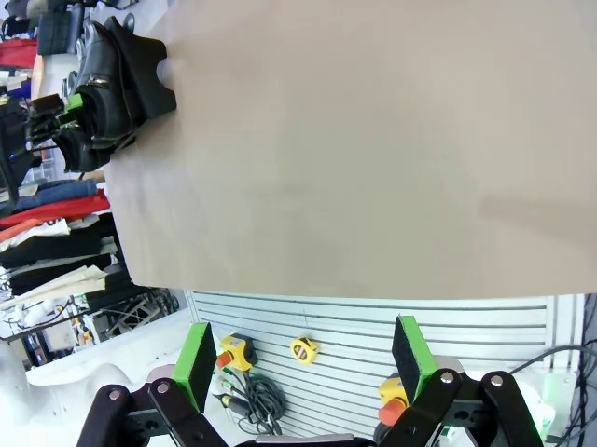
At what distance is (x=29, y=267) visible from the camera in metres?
1.366

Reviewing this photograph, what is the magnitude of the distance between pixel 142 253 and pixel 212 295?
234 millimetres

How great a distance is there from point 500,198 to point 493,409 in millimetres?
265

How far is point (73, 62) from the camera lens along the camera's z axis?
93.62 inches

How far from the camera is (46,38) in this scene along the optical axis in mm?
2087

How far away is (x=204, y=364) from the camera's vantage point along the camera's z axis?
12.9 centimetres

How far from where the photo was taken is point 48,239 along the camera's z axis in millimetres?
1425

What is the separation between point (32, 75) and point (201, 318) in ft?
11.892

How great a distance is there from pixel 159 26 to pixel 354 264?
24.61 inches

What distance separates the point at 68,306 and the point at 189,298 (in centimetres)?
266.2

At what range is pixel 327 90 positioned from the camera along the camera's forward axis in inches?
15.23

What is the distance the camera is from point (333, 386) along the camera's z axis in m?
0.708

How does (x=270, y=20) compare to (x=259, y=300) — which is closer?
(x=270, y=20)

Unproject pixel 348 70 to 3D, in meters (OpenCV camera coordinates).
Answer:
(0.058, -0.184, 0.362)

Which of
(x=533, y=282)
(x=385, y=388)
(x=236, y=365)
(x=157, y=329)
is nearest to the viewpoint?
(x=533, y=282)

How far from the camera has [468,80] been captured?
279 millimetres

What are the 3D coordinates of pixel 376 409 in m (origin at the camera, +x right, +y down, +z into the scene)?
(0.166, 0.384, 0.638)

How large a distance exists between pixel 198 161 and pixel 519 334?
61.3cm

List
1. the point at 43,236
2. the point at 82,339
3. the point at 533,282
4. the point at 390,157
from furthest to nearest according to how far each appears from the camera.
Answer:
the point at 82,339 > the point at 43,236 > the point at 390,157 > the point at 533,282

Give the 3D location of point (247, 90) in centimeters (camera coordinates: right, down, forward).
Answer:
(-7.5, -20.5, 47.2)

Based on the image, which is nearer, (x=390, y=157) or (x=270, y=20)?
(x=390, y=157)

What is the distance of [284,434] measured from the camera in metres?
0.900

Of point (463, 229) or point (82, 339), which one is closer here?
point (463, 229)
